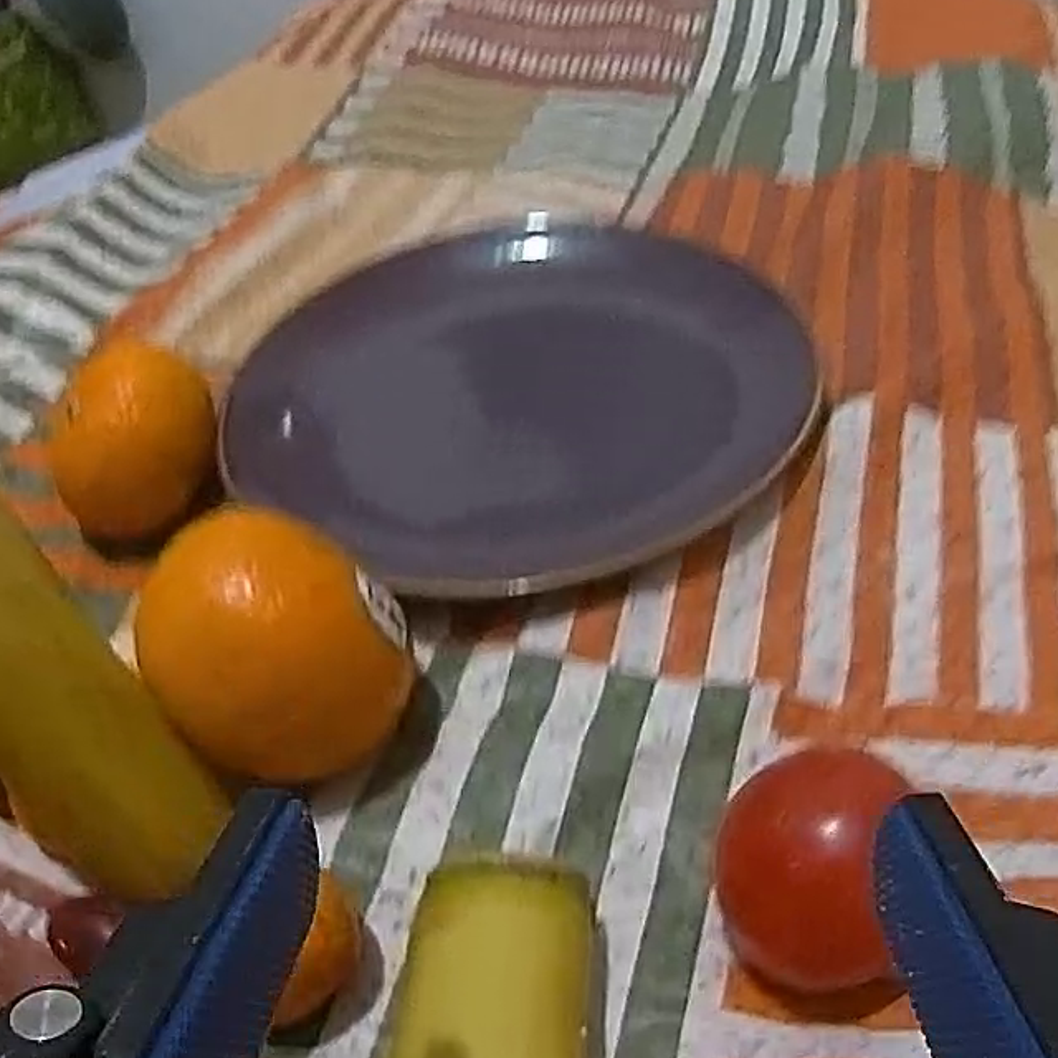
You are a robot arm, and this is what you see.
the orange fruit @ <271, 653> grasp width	7 centimetres.
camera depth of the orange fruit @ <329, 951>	18 centimetres.
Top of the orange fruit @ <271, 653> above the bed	6 centimetres.
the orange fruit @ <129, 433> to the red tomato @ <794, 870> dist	23 centimetres.
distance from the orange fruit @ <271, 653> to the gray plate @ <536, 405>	15 centimetres.
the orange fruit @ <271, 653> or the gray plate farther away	The gray plate.
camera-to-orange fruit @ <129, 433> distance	29 centimetres.
